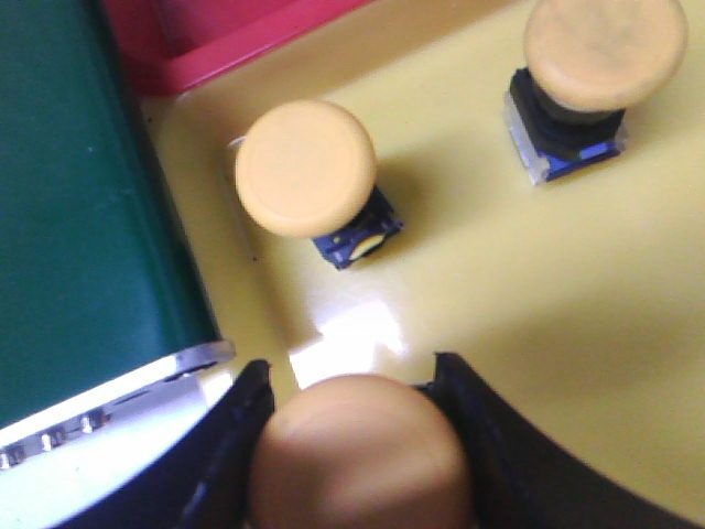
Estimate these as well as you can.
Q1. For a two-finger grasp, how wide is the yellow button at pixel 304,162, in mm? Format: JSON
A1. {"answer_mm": 39}

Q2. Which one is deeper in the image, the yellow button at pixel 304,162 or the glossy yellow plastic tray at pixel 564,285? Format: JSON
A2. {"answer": "glossy yellow plastic tray"}

